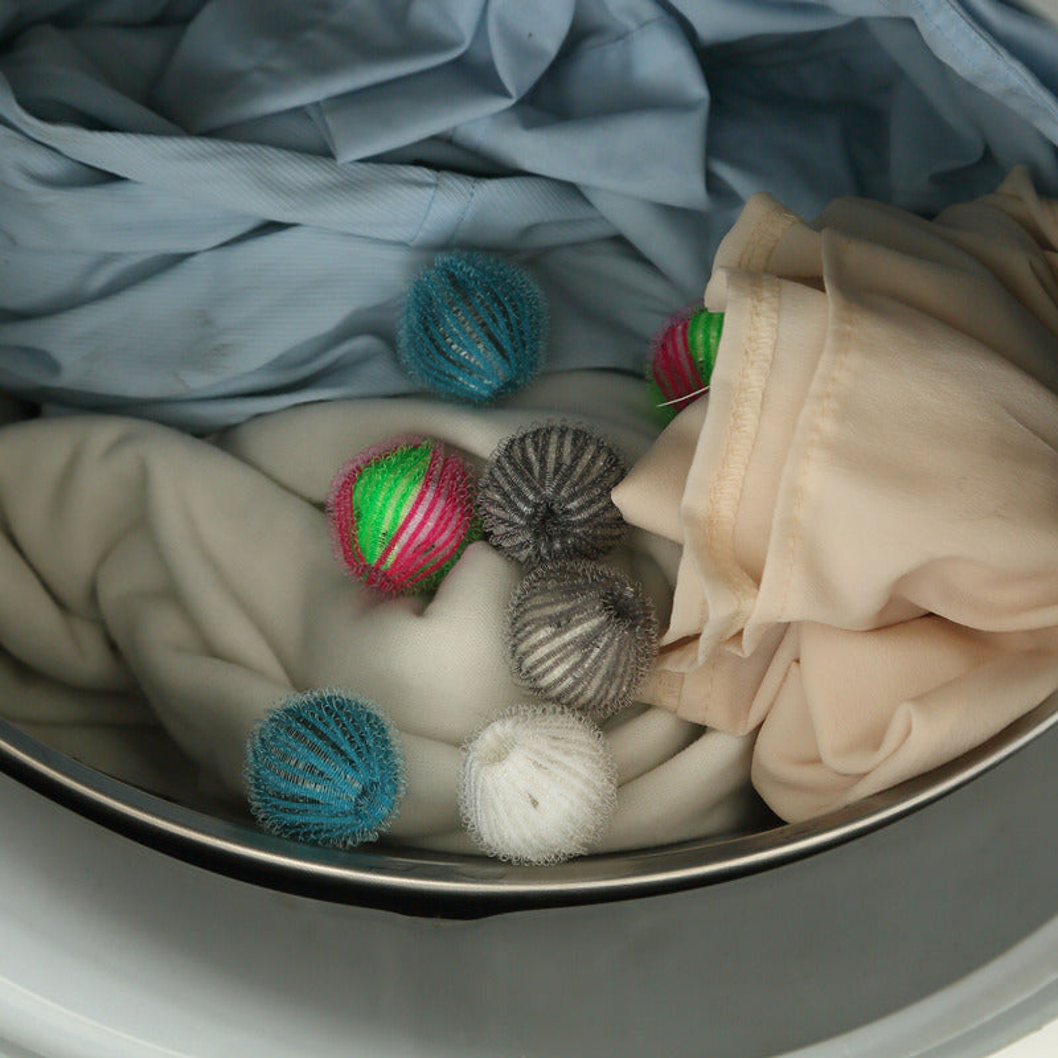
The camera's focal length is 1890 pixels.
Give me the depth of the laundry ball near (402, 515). Roughly 43 centimeters.
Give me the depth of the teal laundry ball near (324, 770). Roughly 39 centimeters.
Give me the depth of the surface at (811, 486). Roughly 38 centimeters.
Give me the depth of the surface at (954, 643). Roughly 40 centimeters.
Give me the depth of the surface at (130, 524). Roughly 47 centimeters.
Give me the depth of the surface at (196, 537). Roughly 46 centimeters.
